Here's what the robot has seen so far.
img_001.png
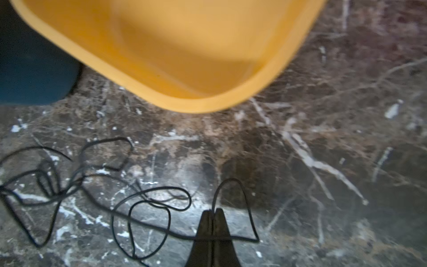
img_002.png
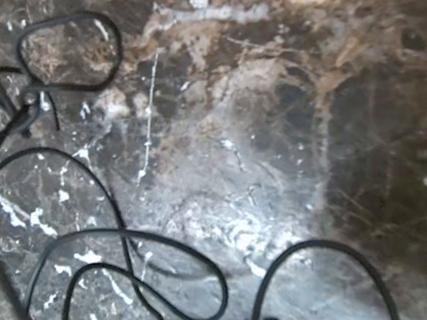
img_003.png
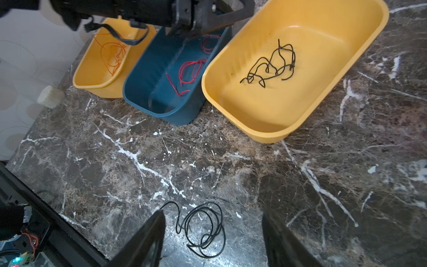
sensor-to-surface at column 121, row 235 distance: 26.1 cm
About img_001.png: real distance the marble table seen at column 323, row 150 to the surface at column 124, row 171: 17.6 cm
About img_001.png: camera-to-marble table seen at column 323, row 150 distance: 11.8 cm
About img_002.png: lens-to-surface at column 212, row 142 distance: 13.7 cm
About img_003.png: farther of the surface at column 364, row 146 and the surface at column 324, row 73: the surface at column 324, row 73
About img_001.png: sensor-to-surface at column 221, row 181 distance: 13.0 cm
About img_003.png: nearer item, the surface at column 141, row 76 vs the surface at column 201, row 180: the surface at column 201, row 180
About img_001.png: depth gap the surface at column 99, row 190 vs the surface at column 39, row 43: 4.2 cm
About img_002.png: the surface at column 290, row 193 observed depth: 12.8 cm
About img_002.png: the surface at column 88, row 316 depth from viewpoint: 18.0 cm
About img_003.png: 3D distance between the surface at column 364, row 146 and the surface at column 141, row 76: 39.6 cm
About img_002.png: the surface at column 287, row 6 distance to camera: 11.6 cm
